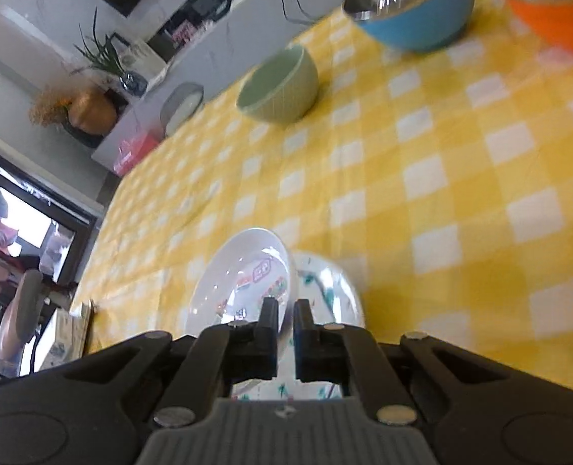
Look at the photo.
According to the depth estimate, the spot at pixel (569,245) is 0.154 meters from the camera.
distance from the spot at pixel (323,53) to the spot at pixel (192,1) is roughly 1.700 meters
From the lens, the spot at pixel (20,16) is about 1.647 meters away.
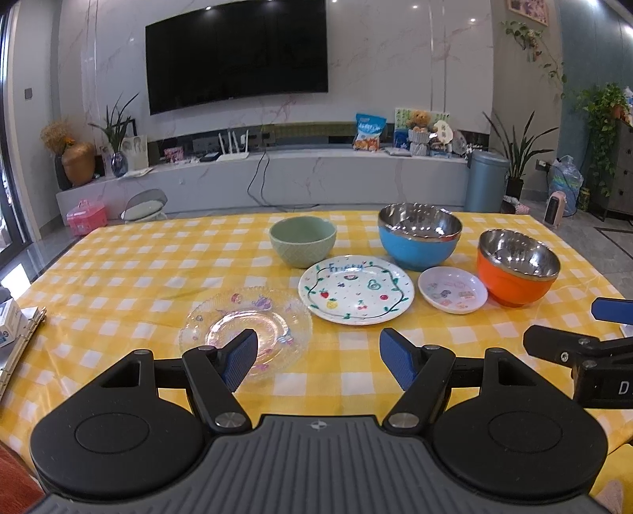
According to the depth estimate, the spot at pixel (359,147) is 1.762 meters from the camera.
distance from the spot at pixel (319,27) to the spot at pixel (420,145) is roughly 0.968 meters
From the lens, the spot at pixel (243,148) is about 1.756 meters away.
